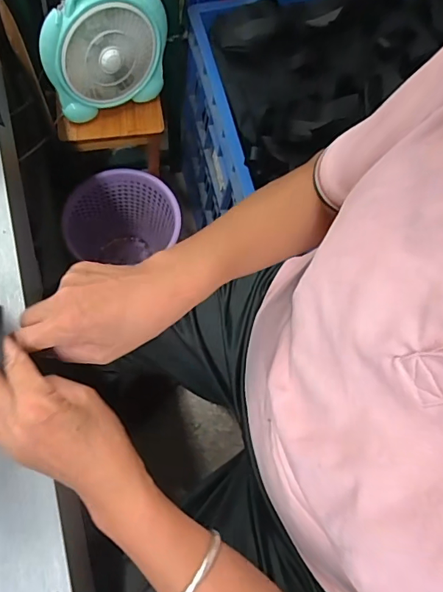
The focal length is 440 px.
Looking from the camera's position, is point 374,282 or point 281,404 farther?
point 281,404

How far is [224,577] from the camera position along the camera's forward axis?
1.025 feet

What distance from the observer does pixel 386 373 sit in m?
0.299

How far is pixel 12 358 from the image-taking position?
0.284 meters

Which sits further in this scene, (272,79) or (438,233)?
(272,79)

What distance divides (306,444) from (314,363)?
6.2cm

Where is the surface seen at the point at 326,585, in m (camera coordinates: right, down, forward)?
(0.090, 0.277, 0.453)

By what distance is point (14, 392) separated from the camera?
272 millimetres

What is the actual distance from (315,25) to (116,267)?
2.690 feet

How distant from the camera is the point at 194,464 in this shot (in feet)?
3.613

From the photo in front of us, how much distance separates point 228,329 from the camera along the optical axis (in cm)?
54.6

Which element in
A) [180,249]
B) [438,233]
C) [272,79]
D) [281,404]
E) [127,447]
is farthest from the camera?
[272,79]

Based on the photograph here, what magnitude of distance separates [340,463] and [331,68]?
2.626ft

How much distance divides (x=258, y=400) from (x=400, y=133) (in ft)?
0.915

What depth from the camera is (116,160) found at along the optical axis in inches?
46.51

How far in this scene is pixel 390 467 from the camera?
0.947 feet

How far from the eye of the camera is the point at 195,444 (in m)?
1.108

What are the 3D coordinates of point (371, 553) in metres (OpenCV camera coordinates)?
(0.081, 0.151, 0.284)

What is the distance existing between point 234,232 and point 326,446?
17.8cm

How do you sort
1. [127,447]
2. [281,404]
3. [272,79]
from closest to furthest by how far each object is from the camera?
[127,447]
[281,404]
[272,79]

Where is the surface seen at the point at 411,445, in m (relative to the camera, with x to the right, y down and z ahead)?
(0.102, 0.086, 0.283)

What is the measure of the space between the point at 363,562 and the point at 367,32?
3.129 ft

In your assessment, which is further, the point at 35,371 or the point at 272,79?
the point at 272,79
